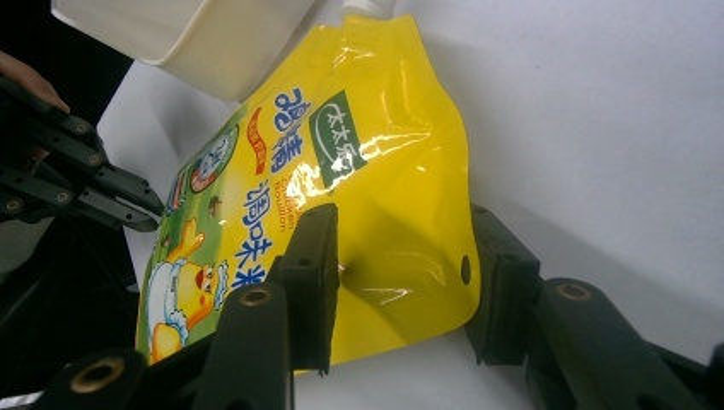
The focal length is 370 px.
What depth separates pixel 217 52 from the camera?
0.19m

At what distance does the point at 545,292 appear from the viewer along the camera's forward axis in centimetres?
6.5

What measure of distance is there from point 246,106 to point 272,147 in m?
0.05

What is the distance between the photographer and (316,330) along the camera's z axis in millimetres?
75

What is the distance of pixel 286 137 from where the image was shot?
16.2 centimetres

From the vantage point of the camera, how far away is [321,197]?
0.12 meters

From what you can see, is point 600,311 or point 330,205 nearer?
point 600,311

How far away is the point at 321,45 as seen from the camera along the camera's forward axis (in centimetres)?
16.9

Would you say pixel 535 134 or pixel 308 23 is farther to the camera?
pixel 308 23

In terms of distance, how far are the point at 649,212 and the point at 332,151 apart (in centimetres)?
9.2

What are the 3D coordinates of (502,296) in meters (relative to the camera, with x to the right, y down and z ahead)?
(0.027, 0.017, 0.070)

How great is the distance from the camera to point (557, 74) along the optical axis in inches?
4.52

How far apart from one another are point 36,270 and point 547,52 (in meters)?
0.40

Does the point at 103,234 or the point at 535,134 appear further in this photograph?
the point at 103,234

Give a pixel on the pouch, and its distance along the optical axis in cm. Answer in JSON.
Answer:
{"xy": [376, 171], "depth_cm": 10.7}

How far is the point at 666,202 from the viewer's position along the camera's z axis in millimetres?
88

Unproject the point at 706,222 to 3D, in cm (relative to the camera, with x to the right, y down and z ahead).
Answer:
(7.7, 0.4, 8.3)
